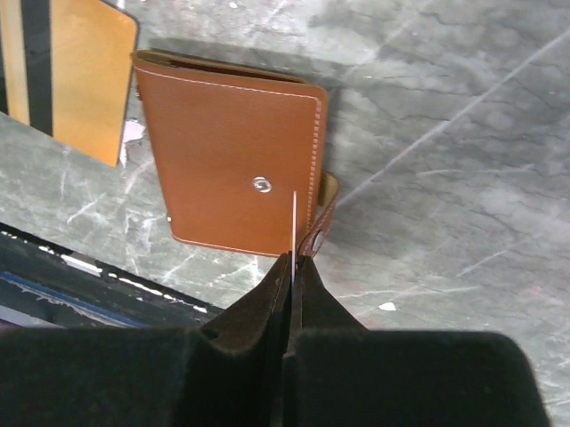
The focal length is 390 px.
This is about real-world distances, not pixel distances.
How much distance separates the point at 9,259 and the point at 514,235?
354 millimetres

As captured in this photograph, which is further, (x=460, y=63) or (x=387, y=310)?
(x=387, y=310)

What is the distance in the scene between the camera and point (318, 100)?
14.3 cm

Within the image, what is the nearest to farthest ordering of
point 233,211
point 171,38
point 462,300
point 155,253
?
point 171,38
point 233,211
point 462,300
point 155,253

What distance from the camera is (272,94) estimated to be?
14.5 cm

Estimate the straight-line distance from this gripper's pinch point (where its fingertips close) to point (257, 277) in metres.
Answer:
0.106

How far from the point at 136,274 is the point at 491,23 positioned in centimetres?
26.2

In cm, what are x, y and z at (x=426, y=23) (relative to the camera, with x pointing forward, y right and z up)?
(12.9, 4.8, 6.5)

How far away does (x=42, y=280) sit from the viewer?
32.7cm

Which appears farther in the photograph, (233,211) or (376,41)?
(233,211)

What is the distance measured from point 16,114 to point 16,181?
5.8 cm

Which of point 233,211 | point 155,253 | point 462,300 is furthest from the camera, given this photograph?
point 155,253

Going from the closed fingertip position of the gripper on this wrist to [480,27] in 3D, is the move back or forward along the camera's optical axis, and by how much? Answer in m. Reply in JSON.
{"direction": "back", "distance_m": 0.025}

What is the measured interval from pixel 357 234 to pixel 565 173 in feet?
0.318

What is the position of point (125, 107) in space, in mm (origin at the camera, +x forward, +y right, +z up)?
(186, -75, 50)

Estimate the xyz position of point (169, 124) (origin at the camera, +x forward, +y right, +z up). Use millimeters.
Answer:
(166, -48, 38)

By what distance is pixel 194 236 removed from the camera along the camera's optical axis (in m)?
0.213

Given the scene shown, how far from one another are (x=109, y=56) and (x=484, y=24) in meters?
0.149

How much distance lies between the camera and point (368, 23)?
134 mm

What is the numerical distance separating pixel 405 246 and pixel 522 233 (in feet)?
0.181

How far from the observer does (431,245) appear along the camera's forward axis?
19.4cm

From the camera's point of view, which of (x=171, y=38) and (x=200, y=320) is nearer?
(x=171, y=38)

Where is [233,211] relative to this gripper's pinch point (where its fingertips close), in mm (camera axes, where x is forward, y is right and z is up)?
(44, -29, 19)

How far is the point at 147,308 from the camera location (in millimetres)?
312

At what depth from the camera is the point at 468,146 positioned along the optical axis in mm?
154

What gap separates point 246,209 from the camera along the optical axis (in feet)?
0.624

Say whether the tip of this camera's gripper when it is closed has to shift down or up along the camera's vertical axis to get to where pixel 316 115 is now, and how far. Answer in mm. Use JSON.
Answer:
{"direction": "up", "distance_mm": 56}
